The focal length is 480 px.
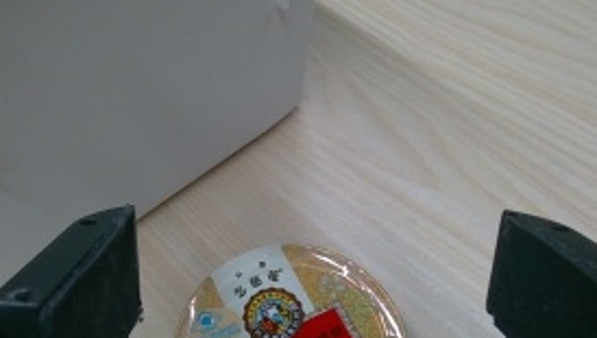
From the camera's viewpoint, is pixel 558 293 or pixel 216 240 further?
pixel 216 240

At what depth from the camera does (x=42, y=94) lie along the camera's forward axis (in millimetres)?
116

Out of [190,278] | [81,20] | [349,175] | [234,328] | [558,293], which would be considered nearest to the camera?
[558,293]

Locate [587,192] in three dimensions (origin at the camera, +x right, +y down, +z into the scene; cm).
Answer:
(12.0, 1.0, 20.5)

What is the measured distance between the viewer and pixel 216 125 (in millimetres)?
182

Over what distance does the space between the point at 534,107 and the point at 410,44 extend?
2.70 inches

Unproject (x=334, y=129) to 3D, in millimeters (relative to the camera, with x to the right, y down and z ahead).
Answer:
(16, -18, 220)

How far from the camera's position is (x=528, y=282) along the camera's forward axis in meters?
0.087

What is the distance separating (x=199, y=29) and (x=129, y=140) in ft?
0.136

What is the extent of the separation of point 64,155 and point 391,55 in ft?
0.571

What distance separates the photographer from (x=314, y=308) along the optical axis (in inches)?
5.66

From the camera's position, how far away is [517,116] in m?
0.230

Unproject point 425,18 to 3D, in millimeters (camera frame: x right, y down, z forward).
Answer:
(69, -82, 271)

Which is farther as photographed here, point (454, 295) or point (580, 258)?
point (454, 295)

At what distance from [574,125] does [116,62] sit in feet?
0.666

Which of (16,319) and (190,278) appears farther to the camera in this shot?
(190,278)

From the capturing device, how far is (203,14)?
142 millimetres

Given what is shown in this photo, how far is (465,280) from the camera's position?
0.586 feet

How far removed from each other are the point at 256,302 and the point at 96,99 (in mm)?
76

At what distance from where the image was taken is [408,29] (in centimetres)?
26.5

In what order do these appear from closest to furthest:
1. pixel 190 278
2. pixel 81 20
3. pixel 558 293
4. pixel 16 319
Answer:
pixel 16 319 → pixel 558 293 → pixel 81 20 → pixel 190 278

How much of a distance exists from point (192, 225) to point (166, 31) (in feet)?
0.265

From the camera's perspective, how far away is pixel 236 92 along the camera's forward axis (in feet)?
0.586
